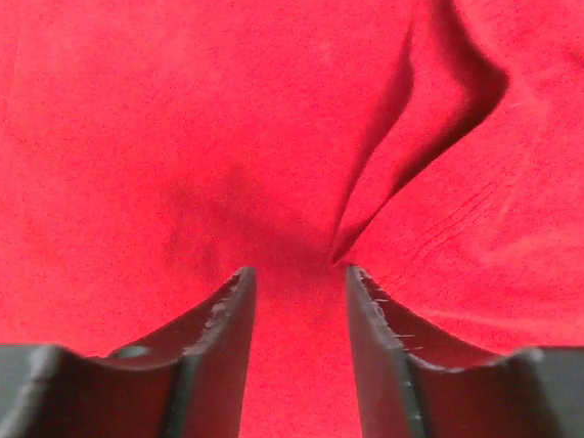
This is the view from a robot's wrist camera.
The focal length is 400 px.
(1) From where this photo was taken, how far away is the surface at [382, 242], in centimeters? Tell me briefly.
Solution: 14.5 cm.
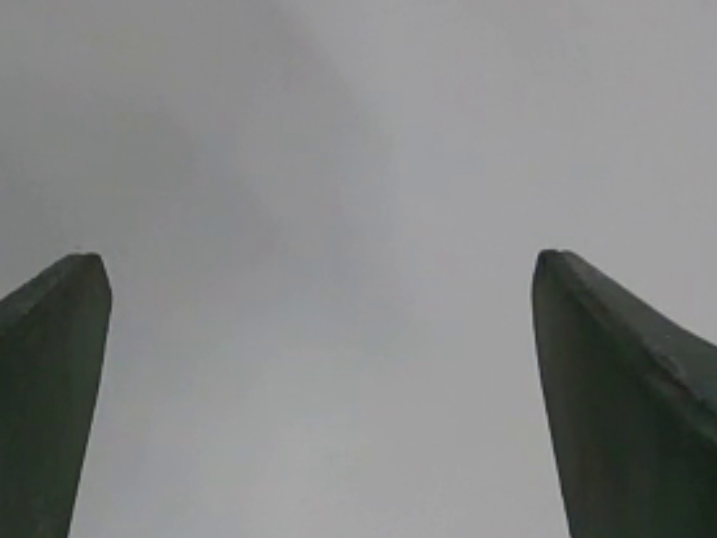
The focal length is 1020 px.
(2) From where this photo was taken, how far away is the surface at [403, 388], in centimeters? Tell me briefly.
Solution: 23.9 cm.
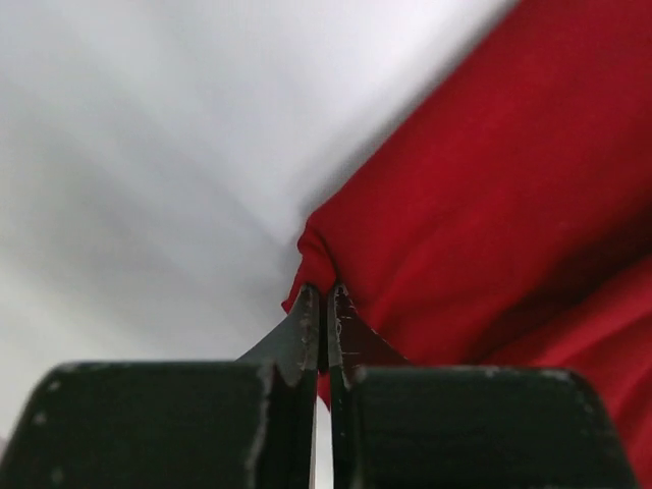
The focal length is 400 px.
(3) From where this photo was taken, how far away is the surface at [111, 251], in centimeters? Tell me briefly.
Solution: 15.6 cm.
